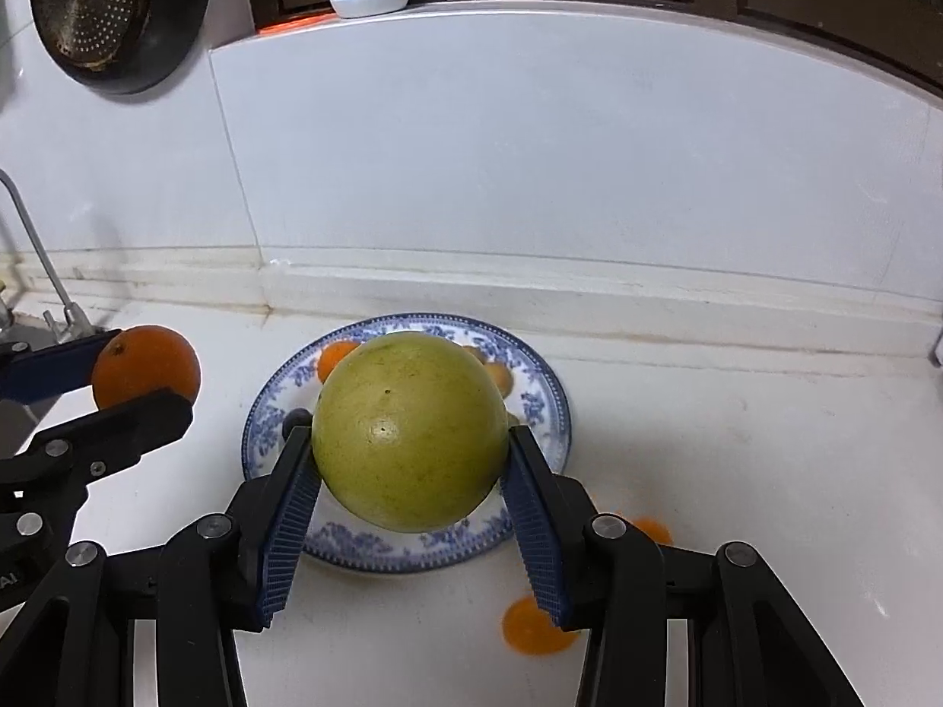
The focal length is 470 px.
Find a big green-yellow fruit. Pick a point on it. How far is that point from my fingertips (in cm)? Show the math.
Where the fingertips would meet: pixel (414, 440), depth ≈ 12.9 cm
Big green-yellow fruit: pixel (409, 431), depth ≈ 9.5 cm
Forward = object depth - fingertip depth = 9.5 - 12.9 = -3.4 cm
Right of the fingertips ≈ -0.1 cm
Down from the fingertips ≈ -1.1 cm
Distance = √(forward² + right² + down²) = √((-3.4)² + (-0.1)² + (-1.1)²) = 3.6 cm
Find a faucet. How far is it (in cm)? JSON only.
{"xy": [75, 324], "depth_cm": 41.9}
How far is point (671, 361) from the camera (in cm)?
32.9
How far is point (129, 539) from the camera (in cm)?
24.8
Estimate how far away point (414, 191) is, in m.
0.344
